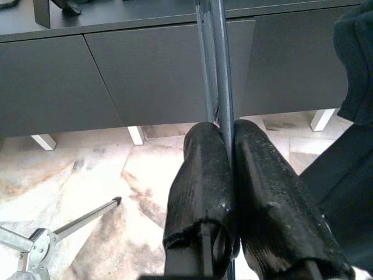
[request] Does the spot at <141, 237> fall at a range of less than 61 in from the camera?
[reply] Yes
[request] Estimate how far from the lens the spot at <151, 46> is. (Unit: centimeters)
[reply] 54.5 cm
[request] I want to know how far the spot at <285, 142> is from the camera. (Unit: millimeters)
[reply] 962 mm
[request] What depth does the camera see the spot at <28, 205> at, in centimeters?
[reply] 88.3 cm
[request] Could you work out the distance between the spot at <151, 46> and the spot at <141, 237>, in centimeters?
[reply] 59.2 cm
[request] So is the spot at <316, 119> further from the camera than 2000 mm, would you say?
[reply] No
